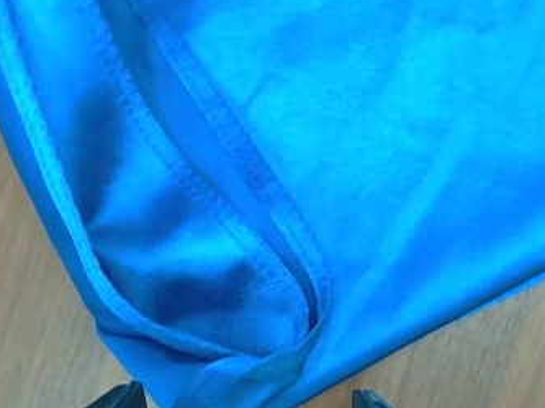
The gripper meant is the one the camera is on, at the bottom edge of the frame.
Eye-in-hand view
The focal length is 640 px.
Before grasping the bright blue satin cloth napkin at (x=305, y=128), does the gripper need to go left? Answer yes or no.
No
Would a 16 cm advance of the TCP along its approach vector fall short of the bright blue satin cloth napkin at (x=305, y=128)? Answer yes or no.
No
